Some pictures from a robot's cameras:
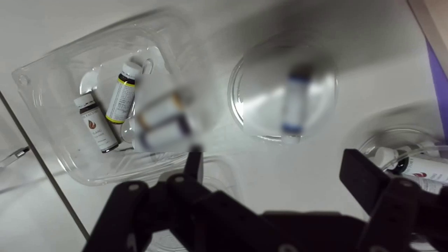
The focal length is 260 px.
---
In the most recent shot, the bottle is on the left.
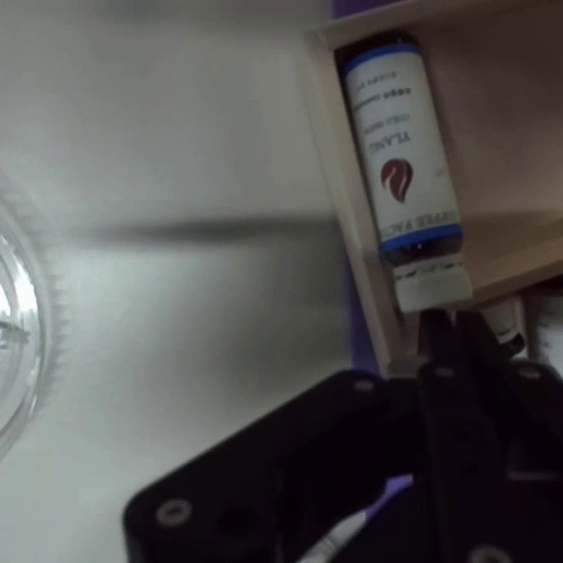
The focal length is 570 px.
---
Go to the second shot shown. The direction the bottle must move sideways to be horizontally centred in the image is left.
